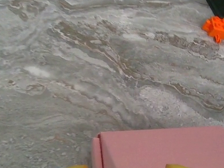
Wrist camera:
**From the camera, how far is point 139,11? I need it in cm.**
40 cm.

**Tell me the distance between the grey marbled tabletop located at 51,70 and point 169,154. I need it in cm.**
18 cm.

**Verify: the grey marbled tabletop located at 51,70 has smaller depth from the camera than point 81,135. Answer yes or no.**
No.

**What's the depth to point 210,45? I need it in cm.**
39 cm.

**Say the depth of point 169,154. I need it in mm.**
190 mm.

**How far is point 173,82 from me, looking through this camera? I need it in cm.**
33 cm.

